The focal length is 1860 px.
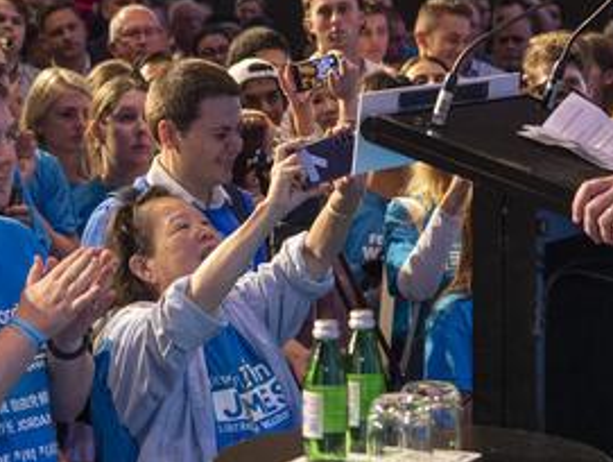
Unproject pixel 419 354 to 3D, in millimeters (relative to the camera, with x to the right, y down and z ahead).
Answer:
(242, 263, 3984)

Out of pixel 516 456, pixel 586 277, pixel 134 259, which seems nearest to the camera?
pixel 516 456

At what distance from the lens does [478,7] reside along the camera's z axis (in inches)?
326

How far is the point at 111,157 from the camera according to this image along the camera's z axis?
4.90m

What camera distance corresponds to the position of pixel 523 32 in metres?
8.64

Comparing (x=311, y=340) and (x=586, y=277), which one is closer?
(x=586, y=277)

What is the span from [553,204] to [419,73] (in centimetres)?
368

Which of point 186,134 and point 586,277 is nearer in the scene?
point 586,277

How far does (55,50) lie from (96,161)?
2.48 meters

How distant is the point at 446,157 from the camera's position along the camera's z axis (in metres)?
2.34

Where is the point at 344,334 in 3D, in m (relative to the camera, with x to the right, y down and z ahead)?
(0.09, 0.24, 4.32)

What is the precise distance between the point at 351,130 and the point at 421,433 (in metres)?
0.76

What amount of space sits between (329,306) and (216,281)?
4.08ft

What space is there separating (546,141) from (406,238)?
1.67m

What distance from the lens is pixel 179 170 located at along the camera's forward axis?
3.65 metres

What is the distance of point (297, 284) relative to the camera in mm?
3360

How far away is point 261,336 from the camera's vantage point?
3323 millimetres

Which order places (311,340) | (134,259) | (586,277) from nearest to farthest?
1. (586,277)
2. (134,259)
3. (311,340)

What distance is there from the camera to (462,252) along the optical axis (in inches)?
152

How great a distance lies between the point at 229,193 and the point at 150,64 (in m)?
2.27

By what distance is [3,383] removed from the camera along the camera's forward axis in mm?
2806

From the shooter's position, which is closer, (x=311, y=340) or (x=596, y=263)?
(x=596, y=263)

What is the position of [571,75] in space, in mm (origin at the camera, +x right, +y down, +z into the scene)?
(739, -432, 5154)
